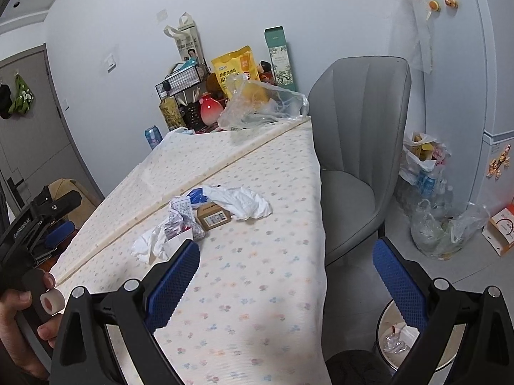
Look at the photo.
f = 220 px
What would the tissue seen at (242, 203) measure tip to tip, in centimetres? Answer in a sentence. The estimate for the length of the tissue seen at (242, 203) is 8.5 centimetres.
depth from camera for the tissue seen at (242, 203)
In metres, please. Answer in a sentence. In camera coordinates, the tissue seen at (242, 203) has a depth of 0.309 metres.
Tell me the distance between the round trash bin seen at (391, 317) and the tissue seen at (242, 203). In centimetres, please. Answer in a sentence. The real-world distance between the round trash bin seen at (391, 317) and the tissue seen at (242, 203) is approximately 53.2 centimetres.
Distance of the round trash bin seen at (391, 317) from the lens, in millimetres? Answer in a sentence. In this image, the depth of the round trash bin seen at (391, 317) is roughly 470 millimetres.
